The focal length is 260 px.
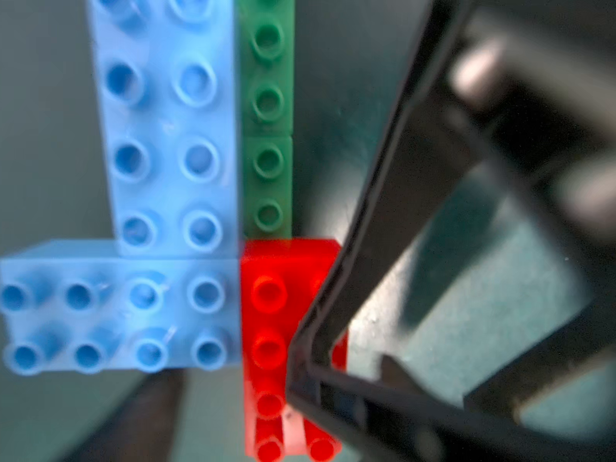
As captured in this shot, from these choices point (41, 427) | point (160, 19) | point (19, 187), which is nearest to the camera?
point (160, 19)

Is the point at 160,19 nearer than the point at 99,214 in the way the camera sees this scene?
Yes

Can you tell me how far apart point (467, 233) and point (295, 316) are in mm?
86

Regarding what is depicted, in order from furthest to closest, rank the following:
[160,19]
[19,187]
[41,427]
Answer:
1. [41,427]
2. [19,187]
3. [160,19]

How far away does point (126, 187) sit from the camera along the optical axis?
0.218 feet

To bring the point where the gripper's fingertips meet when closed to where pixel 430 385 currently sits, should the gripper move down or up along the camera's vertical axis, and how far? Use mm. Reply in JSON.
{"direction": "down", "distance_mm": 22}

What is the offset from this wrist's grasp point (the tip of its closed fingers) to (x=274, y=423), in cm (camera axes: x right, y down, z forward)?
(-0.2, 1.2, -0.9)

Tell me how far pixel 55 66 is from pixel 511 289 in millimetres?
204

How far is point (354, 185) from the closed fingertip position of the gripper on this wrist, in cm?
7.2

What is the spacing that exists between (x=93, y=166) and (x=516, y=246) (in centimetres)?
17.8

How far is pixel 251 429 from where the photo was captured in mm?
87

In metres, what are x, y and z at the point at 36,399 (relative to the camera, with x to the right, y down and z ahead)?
(-0.122, 0.071, 0.106)

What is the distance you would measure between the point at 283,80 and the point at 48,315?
0.097 m

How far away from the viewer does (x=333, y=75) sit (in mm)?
96

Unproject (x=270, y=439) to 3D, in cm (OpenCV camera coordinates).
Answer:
(-1.3, 6.5, 8.7)

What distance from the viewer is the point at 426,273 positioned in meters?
0.121

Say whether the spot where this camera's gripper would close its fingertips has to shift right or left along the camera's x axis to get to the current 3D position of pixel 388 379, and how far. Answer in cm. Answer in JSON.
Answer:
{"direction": "right", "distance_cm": 3.6}

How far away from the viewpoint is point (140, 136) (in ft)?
0.211

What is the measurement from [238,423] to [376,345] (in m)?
0.075

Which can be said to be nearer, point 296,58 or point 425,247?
point 296,58

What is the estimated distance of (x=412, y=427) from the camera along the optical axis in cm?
5.5

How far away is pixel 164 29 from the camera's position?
0.060m

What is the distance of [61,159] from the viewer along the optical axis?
0.088 metres

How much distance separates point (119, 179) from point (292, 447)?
0.317 ft

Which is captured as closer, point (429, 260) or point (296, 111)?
point (296, 111)

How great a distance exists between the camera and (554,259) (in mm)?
128

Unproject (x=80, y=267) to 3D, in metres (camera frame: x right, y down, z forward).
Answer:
(-0.065, 0.010, 0.068)
